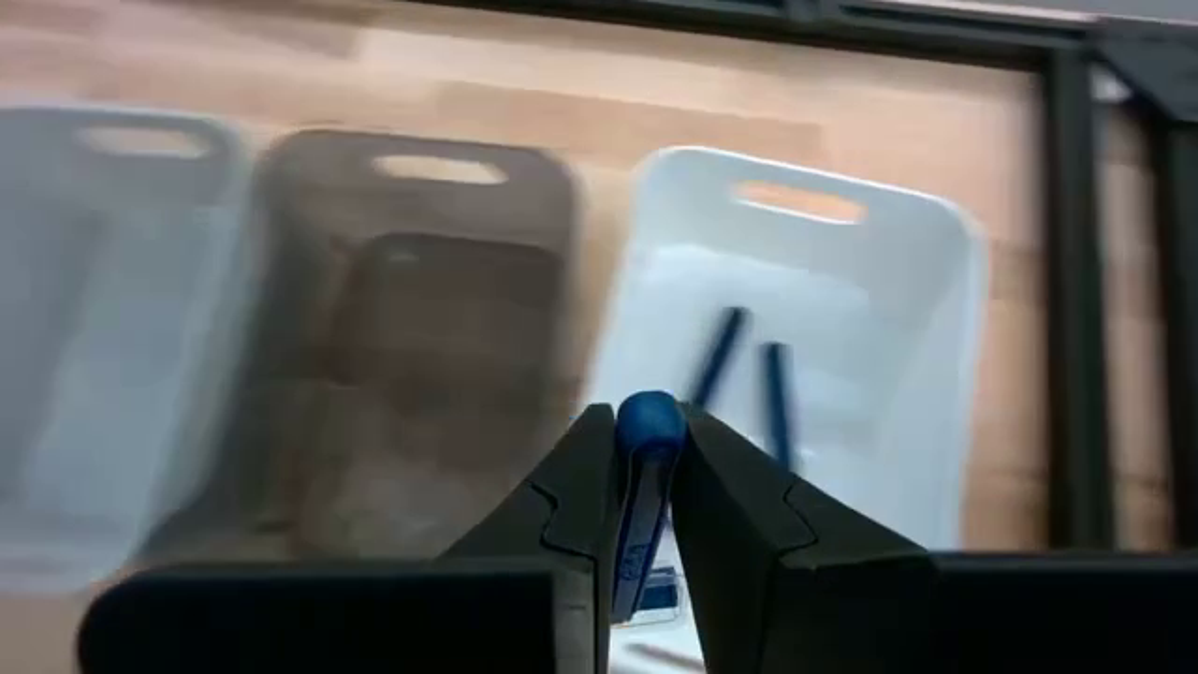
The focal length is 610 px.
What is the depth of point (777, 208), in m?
0.278
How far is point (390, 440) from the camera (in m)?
0.305
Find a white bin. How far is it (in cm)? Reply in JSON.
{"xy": [936, 375], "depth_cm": 24.3}
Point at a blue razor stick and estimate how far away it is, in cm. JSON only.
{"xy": [644, 491], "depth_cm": 9.4}
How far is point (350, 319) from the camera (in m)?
0.323
